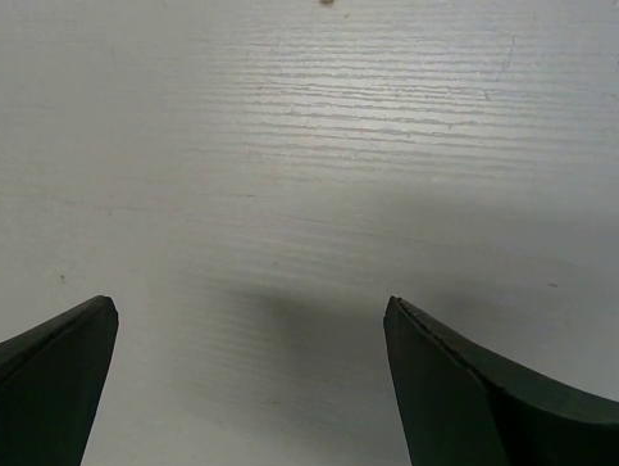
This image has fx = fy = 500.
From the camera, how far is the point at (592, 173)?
19.9 cm
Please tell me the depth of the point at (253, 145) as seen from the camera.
22.5 cm
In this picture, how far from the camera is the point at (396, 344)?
14.2 cm
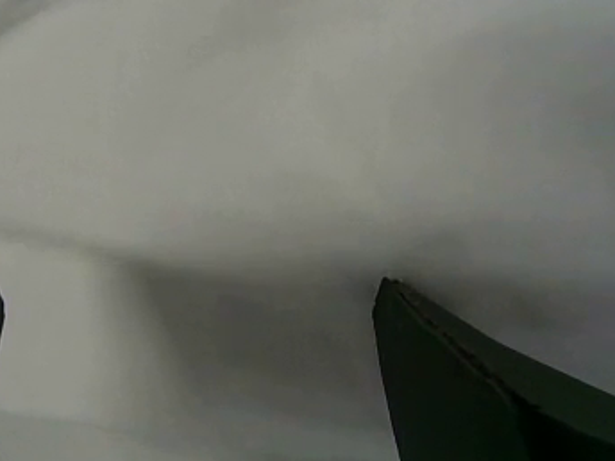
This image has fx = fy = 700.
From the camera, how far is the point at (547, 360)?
14.8 cm
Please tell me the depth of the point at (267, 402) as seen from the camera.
17.8 cm
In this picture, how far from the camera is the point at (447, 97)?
13.8 cm
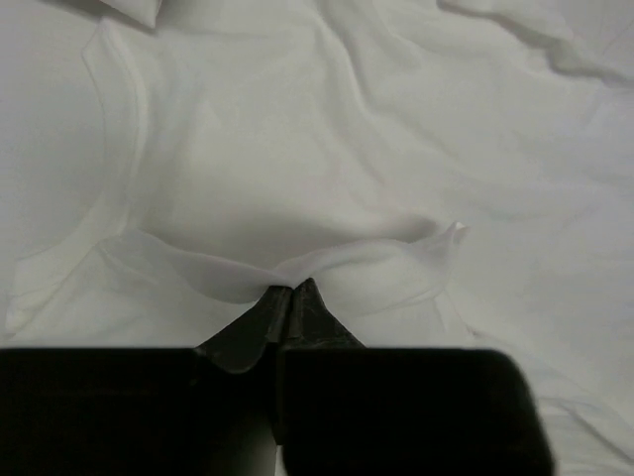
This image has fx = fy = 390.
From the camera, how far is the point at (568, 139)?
28.1 cm
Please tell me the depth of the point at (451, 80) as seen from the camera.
26.1 cm
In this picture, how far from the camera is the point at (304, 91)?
24.9 cm
